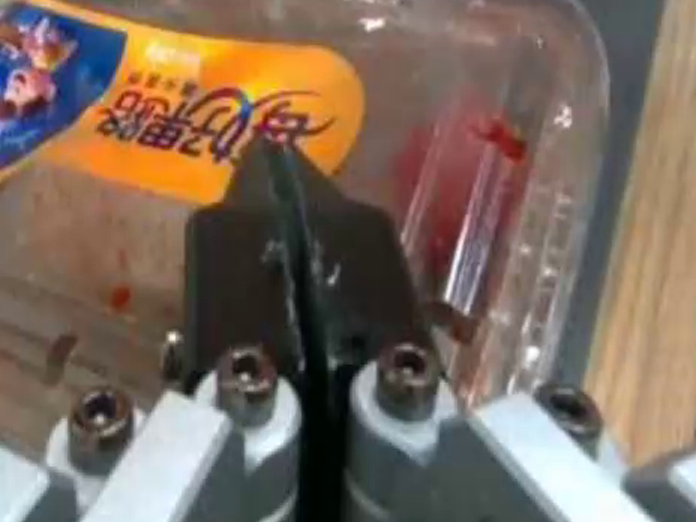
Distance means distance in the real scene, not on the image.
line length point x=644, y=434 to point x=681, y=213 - 4.6 centimeters
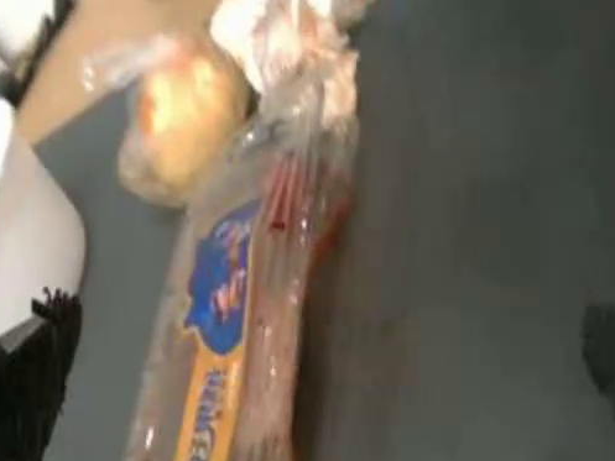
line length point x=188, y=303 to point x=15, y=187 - 20.2 centimeters
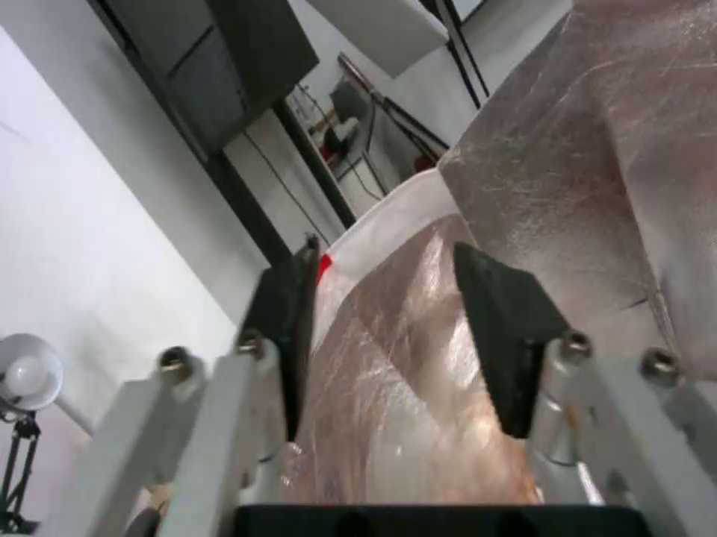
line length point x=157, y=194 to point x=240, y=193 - 16.4 centimeters
